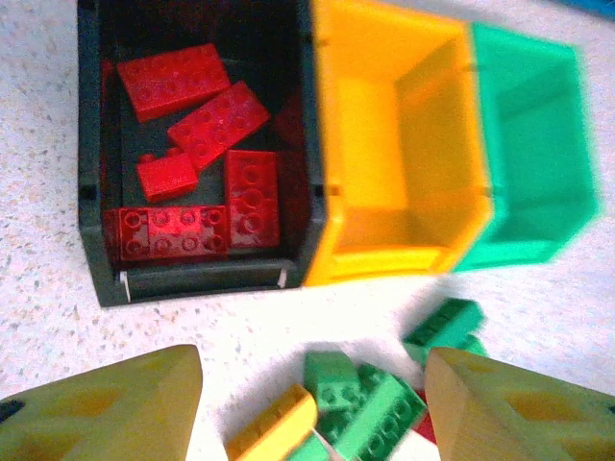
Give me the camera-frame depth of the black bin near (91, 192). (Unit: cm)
Around 16.6 cm

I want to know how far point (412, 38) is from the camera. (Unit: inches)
Around 10.3 in

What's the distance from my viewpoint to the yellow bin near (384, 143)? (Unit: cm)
Around 31.7 cm

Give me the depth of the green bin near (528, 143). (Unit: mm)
Around 343 mm

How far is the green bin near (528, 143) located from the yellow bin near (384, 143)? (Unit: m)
Around 0.142 m

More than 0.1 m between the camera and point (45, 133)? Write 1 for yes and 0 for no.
1

